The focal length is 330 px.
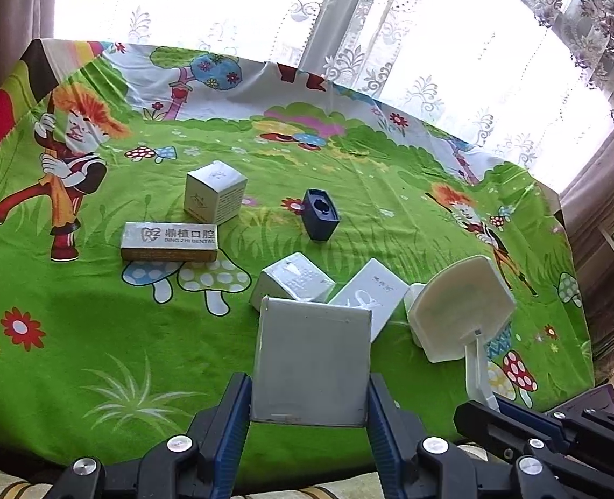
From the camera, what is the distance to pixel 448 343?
174 millimetres

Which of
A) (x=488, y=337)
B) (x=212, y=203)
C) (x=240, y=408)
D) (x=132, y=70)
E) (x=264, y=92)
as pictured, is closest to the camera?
(x=240, y=408)

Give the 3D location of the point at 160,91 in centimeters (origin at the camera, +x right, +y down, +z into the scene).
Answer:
(-22.9, -26.0, 45.2)

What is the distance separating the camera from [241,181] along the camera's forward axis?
0.29 metres

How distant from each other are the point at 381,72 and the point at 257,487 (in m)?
0.74

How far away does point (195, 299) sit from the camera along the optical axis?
0.23 meters

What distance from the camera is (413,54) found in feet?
2.08

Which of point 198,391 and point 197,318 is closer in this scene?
point 198,391

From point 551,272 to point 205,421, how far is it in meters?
0.60

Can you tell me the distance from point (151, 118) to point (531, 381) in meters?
0.61

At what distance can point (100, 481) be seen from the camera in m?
0.05

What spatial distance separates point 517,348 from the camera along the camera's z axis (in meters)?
0.33

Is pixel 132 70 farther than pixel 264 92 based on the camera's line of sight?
No

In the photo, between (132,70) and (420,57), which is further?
(420,57)

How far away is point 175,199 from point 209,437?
0.27 metres

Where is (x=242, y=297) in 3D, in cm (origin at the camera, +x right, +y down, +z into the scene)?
(-5.0, 3.6, 25.0)

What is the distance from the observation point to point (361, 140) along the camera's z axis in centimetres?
57.5

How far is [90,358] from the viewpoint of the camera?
174 mm

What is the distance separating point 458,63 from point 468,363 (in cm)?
76.6

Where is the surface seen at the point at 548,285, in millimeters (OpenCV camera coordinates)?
(404, 46, 449)

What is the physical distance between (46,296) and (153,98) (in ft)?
1.22

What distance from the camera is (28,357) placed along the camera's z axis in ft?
0.49

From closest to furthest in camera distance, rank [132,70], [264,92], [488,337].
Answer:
[488,337], [132,70], [264,92]
